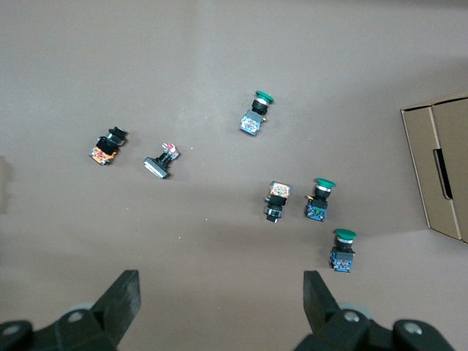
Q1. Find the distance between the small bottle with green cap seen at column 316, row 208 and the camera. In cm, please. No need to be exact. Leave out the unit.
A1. 53

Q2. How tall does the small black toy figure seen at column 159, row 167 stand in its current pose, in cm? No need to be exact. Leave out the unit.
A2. 3

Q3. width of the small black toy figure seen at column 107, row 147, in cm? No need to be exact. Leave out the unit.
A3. 4

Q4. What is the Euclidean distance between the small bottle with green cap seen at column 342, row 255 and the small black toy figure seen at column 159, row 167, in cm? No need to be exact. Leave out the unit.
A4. 38

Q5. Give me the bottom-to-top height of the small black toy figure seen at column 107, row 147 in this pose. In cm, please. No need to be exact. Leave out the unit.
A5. 3

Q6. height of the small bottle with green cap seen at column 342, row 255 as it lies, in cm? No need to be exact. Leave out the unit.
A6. 3

